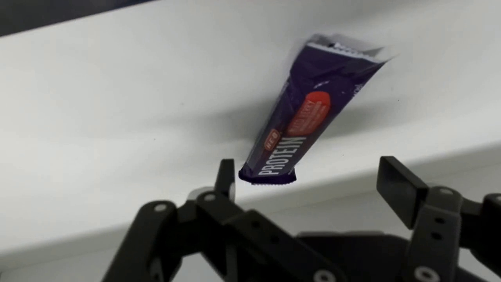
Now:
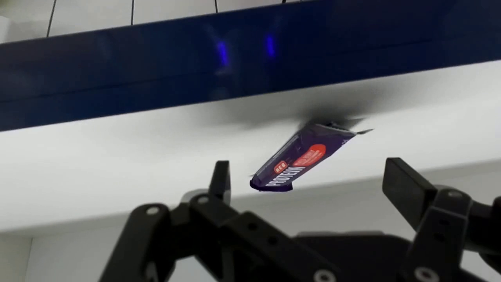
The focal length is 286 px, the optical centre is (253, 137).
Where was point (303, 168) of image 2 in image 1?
[303, 140]
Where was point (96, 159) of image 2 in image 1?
[6, 138]
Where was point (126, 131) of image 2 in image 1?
[21, 78]
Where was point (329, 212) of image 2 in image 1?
[349, 216]
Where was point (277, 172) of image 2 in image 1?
[268, 149]
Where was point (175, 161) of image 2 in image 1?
[125, 139]
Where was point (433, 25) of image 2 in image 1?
out of view
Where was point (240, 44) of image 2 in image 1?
out of view
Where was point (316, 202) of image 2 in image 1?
[332, 205]
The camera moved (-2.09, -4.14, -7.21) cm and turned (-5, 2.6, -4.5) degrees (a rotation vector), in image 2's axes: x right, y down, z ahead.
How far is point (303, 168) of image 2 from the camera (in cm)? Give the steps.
In image 1: (303, 140)
Lens distortion: small
Without the rotation = (303, 140) rotated by (5, -2.6, 4.5) degrees = (290, 118)
Shift in y = 118 - 168 = -50 px
Pixels from centre = 118 - 137 = -19 px
Depth = (focal length * move down - pixels from centre * move ahead) / shift = (286 * (-4.14) - (-19) * (-7.21)) / (-50) = (-1184.04 - 136.99) / (-50) = -1321.03 / (-50) = 26.4 cm
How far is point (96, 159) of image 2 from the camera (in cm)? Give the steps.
In image 1: (6, 138)
Lens distortion: small
Without the rotation = (6, 138) rotated by (5, -2.6, 4.5) degrees = (-18, 92)
Shift in x = -18 - 96 = -114 px
Pixels from centre = -18 - 253 = -271 px
Depth = (focal length * move right - pixels from centre * move ahead) / shift = (286 * (-2.09) - (-271) * (-7.21)) / (-114) = (-597.74 - 1953.91) / (-114) = -2551.65 / (-114) = 22.4 cm
